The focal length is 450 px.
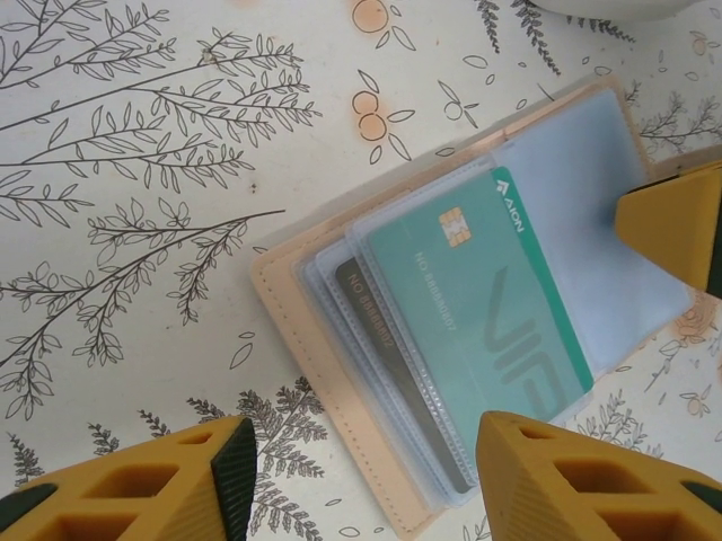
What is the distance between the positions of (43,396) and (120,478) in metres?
0.064

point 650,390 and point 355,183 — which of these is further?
point 650,390

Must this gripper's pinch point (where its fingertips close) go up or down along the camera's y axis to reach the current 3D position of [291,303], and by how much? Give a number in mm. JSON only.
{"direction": "up", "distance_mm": 25}

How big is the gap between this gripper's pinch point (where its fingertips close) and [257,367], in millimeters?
52

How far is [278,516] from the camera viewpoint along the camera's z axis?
0.447ft

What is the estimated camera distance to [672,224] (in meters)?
0.136

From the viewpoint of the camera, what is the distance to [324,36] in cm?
14.0

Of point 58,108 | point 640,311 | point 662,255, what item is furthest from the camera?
point 640,311

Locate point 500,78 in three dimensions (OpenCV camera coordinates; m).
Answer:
(0.053, -0.071, 0.162)

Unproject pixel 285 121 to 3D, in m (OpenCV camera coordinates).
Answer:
(-0.022, -0.046, 0.137)

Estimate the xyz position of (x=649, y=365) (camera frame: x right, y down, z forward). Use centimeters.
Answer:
(12.4, 4.0, 18.6)

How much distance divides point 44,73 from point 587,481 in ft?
0.506

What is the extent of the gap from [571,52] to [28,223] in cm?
19.4

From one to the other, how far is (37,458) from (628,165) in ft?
0.723

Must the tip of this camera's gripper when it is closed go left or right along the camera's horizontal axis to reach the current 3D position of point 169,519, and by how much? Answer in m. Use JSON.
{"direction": "left", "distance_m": 0.026}

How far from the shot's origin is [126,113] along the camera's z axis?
12.2 cm

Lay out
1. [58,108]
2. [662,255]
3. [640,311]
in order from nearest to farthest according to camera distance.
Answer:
[58,108], [662,255], [640,311]

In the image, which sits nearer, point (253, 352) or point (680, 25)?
point (253, 352)

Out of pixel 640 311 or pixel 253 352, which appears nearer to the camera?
pixel 253 352

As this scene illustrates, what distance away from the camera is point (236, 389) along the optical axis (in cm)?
13.2

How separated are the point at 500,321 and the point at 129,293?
115 millimetres

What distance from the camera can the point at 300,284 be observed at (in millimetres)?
131

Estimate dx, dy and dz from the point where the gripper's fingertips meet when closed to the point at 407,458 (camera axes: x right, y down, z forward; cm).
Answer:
(1.5, 2.6, 5.1)

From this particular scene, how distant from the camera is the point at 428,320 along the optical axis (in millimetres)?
139

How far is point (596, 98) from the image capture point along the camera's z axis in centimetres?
17.1

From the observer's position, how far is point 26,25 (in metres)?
0.115

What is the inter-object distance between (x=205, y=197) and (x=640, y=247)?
0.143 metres
